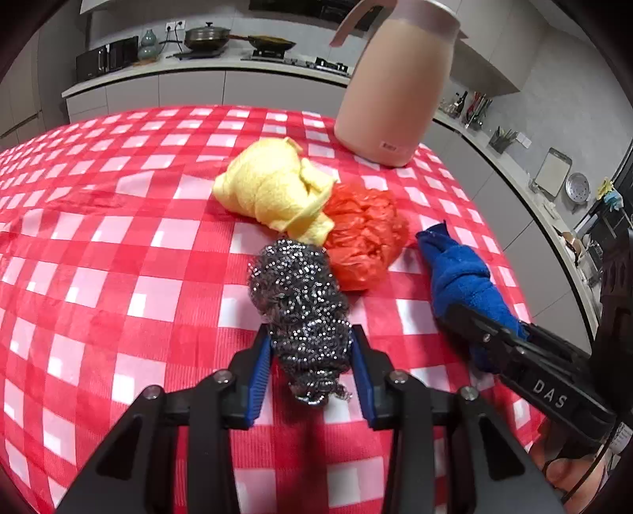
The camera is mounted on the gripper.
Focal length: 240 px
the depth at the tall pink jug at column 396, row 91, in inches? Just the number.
8.6

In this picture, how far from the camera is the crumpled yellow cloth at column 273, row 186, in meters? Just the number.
0.140

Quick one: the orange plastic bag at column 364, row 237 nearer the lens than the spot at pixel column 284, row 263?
No

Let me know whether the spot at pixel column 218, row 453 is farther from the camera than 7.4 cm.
No

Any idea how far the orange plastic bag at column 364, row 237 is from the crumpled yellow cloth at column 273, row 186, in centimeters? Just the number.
6.4

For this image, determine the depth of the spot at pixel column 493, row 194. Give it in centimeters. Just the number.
113.1

